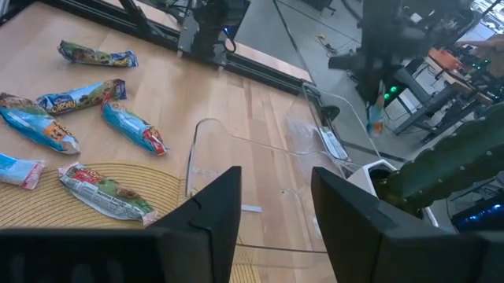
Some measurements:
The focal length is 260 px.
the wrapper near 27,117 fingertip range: 38 centimeters
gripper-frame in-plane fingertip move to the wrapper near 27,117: left 30 centimeters, down 3 centimeters
